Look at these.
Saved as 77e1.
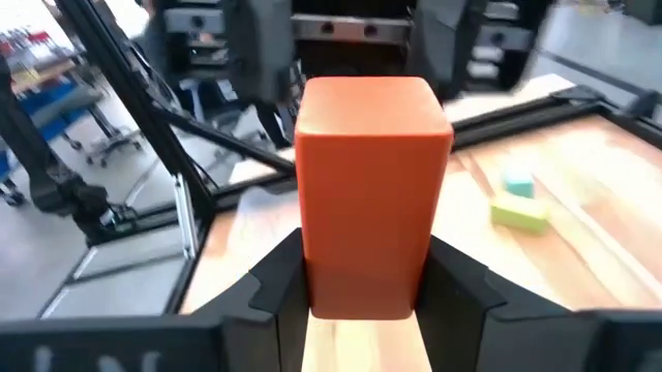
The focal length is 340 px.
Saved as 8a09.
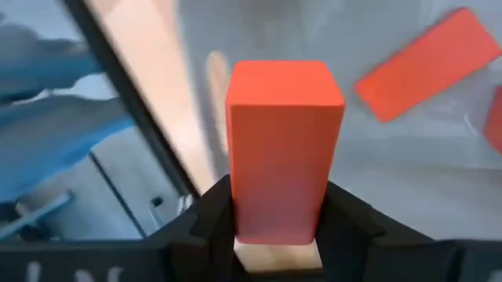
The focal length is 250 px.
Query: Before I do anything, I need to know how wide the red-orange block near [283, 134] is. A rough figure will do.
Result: Best guess: 3 cm.
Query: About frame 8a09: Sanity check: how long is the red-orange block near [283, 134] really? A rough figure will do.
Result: It's about 7 cm long.
